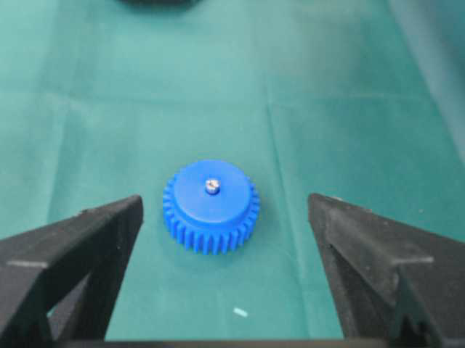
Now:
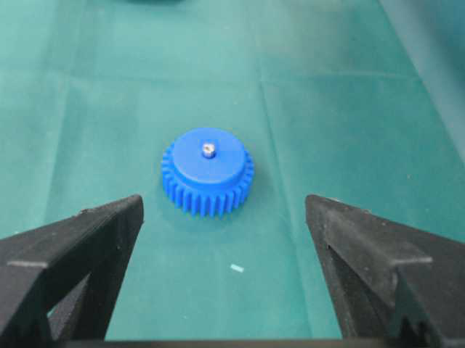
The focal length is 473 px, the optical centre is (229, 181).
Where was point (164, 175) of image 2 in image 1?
[165, 211]
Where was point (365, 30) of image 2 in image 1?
[377, 46]
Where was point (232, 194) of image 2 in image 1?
[237, 233]
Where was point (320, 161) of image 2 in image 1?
[329, 193]
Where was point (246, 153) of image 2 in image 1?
[252, 187]
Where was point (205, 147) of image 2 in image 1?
[208, 183]
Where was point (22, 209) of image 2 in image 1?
hidden
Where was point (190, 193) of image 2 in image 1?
[193, 232]
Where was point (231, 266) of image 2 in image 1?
[234, 310]
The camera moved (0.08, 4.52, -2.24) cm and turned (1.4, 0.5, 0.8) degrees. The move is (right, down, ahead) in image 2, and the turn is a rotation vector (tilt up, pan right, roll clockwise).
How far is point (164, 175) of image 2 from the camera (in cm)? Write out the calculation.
Same point in image 1: (165, 211)
Lens distortion: small
With the camera's turn undone = (165, 211) rotated by (-1.4, -0.5, -0.8) degrees = (161, 224)
Disparity in y = 224 − 175 = 49 px
Pixels from centre = 224 − 181 = 43 px
Depth = (focal length × move down − pixels from centre × move ahead) / disparity = (473 × 4.52 − 43 × (-2.24)) / 49 = (2137.96 − (-96.32)) / 49 = 2234.28 / 49 = 45.6 cm
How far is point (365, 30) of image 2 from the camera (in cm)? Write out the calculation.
Same point in image 1: (377, 46)
Lens distortion: small
With the camera's turn undone = (377, 46) rotated by (-1.4, -0.5, -0.8) degrees = (370, 57)
Disparity in y = 57 − 30 = 27 px
Pixels from centre = 57 − 181 = -124 px
Depth = (focal length × move down − pixels from centre × move ahead) / disparity = (473 × 4.52 − (-124) × (-2.24)) / 27 = (2137.96 − 277.76) / 27 = 1860.2 / 27 = 68.9 cm
